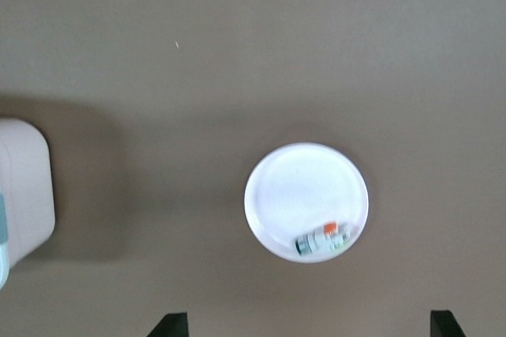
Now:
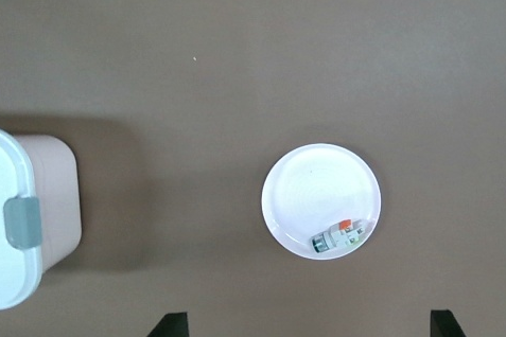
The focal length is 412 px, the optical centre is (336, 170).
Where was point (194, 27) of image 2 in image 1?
[177, 9]
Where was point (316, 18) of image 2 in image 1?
[310, 7]
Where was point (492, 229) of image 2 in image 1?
[482, 238]
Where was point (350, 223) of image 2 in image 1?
[335, 226]
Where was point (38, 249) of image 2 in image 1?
[4, 247]
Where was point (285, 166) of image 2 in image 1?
[270, 166]
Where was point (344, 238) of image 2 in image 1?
[328, 244]
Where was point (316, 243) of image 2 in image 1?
[299, 245]
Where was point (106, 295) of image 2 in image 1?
[82, 284]
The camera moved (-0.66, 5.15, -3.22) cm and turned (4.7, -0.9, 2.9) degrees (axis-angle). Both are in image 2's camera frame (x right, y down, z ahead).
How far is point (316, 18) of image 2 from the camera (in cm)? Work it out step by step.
Match in image 1: (310, 7)
Lens distortion: small
Corrected for the turn = (310, 7) rotated by (-4.7, 0.9, -2.9) degrees = (310, 46)
Disparity in y = 46 − 18 = 28 px
Pixels from centre = 46 − 170 = -124 px
Depth = (focal length × move down − pixels from centre × move ahead) / disparity = (412 × 5.15 − (-124) × (-3.22)) / 28 = (2121.8 − 399.28) / 28 = 1722.52 / 28 = 61.5 cm
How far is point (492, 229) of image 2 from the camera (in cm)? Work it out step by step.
Match in image 1: (482, 238)
Lens distortion: small
Corrected for the turn = (482, 238) rotated by (-4.7, 0.9, -2.9) degrees = (496, 266)
Disparity in y = 266 − 229 = 37 px
Pixels from centre = 266 − 170 = 96 px
Depth = (focal length × move down − pixels from centre × move ahead) / disparity = (412 × 5.15 − 96 × (-3.22)) / 37 = (2121.8 − (-309.12)) / 37 = 2430.92 / 37 = 65.7 cm
